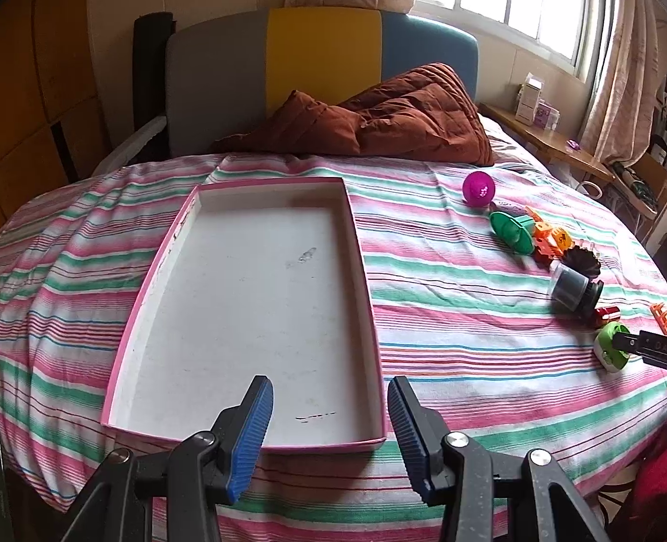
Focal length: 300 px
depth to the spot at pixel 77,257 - 12 inches
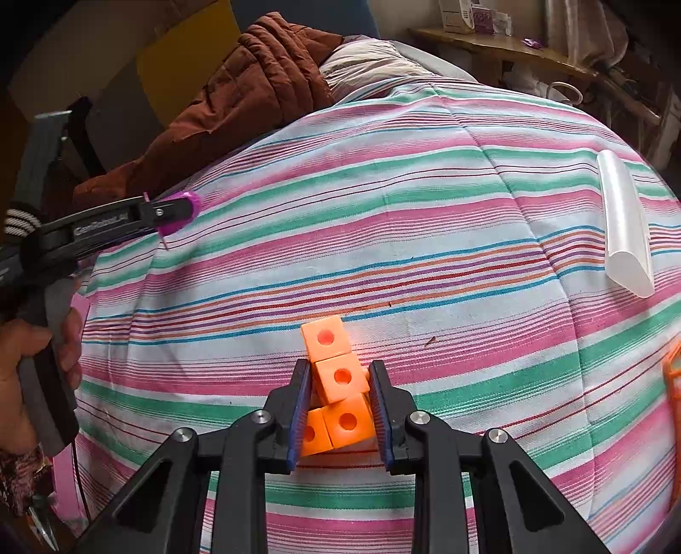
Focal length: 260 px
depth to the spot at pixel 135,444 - 5 inches
